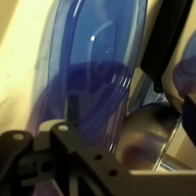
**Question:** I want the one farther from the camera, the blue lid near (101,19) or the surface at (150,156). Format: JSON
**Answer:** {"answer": "surface at (150,156)"}

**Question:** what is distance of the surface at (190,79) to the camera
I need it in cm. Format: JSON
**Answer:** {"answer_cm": 35}

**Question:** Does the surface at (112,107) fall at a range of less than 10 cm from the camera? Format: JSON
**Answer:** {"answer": false}

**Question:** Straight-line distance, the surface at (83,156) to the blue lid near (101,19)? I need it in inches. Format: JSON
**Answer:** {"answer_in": 7}

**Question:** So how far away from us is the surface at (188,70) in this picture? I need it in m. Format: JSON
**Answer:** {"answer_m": 0.34}

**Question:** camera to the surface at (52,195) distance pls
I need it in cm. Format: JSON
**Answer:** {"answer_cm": 26}

